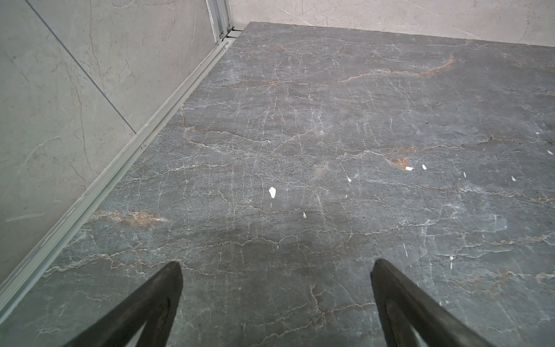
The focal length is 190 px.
Q1. is the point at (270, 148) nearer to camera compared to the point at (399, 186)
(1) Yes
(2) No
A1. (2) No

Q2. Please report the distance between the lens and the point at (435, 275).
(1) 5 in
(2) 16 in
(3) 9 in
A2. (1) 5 in

Q3. distance the point at (345, 52) and the point at (446, 273)
(1) 6 in
(2) 23 in
(3) 12 in
(4) 3 in
A3. (3) 12 in

Q4. Which is nearer to us in this shot, the point at (345, 52) or the point at (446, 273)?
(1) the point at (446, 273)
(2) the point at (345, 52)
A4. (1) the point at (446, 273)

Q5. Along the viewing direction, how far away is the point at (263, 41)?
(1) 28 in
(2) 14 in
A5. (2) 14 in

Q6. Estimate the camera's range to the point at (236, 208). Roughly is fine.
A6. 7 in

Q7. how far away is the point at (236, 208) from the point at (399, 186)
(1) 3 in
(2) 6 in
(3) 12 in
A7. (2) 6 in

